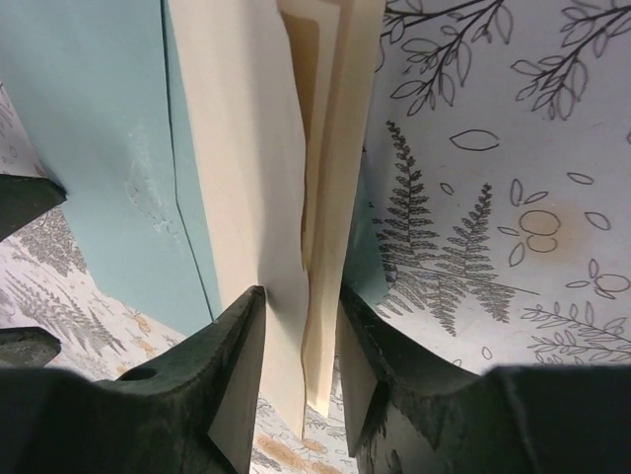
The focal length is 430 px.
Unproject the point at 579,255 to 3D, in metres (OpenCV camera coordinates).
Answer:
(0.065, 0.005, 0.107)

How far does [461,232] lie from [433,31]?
0.053 metres

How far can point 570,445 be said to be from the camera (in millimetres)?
30

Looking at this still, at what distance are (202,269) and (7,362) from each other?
0.261 feet

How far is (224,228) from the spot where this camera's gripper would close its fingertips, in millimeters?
38

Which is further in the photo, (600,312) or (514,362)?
(514,362)

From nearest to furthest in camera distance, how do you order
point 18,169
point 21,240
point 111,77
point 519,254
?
point 519,254
point 111,77
point 18,169
point 21,240

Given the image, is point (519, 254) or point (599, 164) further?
point (519, 254)

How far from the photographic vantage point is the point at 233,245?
0.162 meters

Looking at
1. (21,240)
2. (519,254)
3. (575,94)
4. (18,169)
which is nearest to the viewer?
(575,94)

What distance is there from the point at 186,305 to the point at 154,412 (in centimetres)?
18.3

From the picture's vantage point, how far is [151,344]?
289mm

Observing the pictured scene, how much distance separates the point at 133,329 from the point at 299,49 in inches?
9.56

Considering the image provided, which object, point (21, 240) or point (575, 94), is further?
point (21, 240)

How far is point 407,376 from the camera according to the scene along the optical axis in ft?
0.235

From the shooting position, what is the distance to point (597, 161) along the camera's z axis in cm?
9.1

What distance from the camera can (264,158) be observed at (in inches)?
4.92

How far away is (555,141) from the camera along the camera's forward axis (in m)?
0.092

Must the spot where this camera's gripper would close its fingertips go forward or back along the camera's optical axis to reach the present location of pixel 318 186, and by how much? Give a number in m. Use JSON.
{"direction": "back", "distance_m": 0.029}

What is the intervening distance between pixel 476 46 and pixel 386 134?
1.13 inches

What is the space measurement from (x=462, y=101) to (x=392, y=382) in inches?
2.48

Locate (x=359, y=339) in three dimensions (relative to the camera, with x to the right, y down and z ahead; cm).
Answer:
(1.0, 2.3, 9.6)

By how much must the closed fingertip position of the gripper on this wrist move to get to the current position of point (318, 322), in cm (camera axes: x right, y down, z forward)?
(0.7, 1.1, 0.4)

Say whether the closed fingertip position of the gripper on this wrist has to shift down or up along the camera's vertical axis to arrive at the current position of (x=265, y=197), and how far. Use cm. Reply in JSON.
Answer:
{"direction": "up", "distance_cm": 3.3}

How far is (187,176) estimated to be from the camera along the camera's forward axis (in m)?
0.153

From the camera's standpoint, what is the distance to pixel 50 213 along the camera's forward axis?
0.226 metres

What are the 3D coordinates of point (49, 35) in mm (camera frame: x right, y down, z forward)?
(-88, -67, 138)
